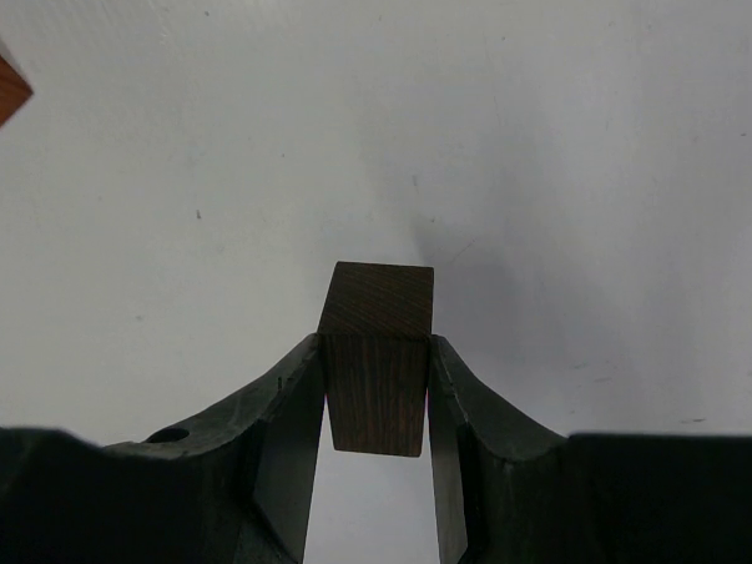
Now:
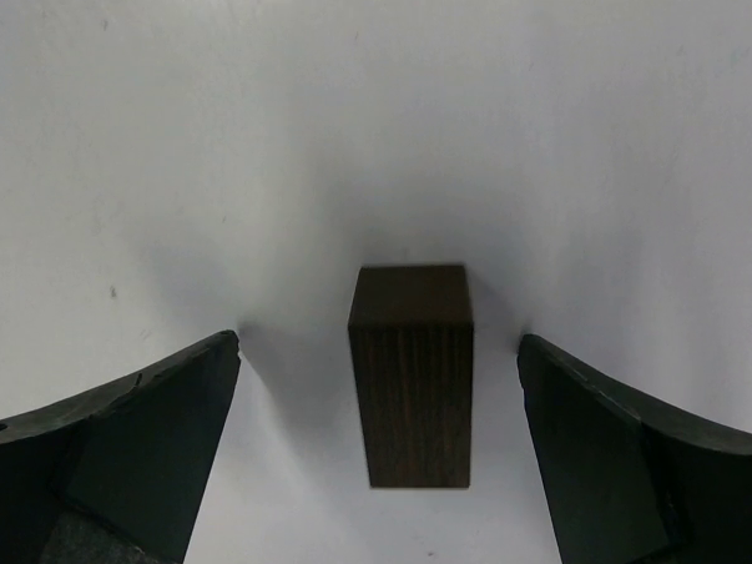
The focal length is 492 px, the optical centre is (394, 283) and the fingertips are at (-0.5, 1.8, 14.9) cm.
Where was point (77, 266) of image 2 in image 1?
[174, 194]
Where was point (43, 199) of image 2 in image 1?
[153, 142]
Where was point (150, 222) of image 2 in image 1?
[229, 159]
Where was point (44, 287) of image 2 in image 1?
[148, 211]
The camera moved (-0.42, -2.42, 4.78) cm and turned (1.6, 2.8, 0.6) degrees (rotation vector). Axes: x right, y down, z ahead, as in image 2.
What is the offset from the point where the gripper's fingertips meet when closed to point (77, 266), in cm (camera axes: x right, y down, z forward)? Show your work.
In image 1: (174, 194)
Lens distortion: small
Without the rotation = (174, 194) rotated by (-1.6, -2.8, -0.6) degrees = (145, 209)
Shift in x = 145 − 77 = 68 px
Pixels from centre = 145 − 394 = -249 px
Depth = (focal length × move right − pixels from centre × move ahead) / shift = (492 × (-0.42) − (-249) × 4.78) / 68 = (-206.64 − (-1190.22)) / 68 = 983.58 / 68 = 14.5 cm
Right of the camera = (x − centre x) × depth / focal length = (77 − 394) × 14.5 / 492 = -9.3 cm
Down from the camera = (y − centre y) × depth / focal length = (266 − 283) × 14.5 / 492 = -0.5 cm
Offset = (right, down, depth) − fingertips = (-9.3, -0.5, 14.5) − (-0.5, 1.8, 14.9) = (-8.8, -2.3, -0.4) cm
Is that point where the fingertips would close? no
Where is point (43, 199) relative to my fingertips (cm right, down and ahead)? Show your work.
In image 1: (153, 142)
Lens distortion: small
Without the rotation = (153, 142) rotated by (-1.6, -2.8, -0.6) degrees = (123, 156)
Shift in x = 123 − 43 = 80 px
Pixels from centre = 123 − 394 = -271 px
Depth = (focal length × move right − pixels from centre × move ahead) / shift = (492 × (-0.42) − (-271) × 4.78) / 80 = (-206.64 − (-1295.38)) / 80 = 1088.74 / 80 = 13.6 cm
Right of the camera ≈ -9.9 cm
Down from the camera ≈ -2.4 cm
Offset = (right, down, depth) − fingertips = (-9.9, -2.4, 13.6) − (-0.5, 1.8, 14.9) = (-9.4, -4.2, -1.3) cm
Is that point where the fingertips would close? no
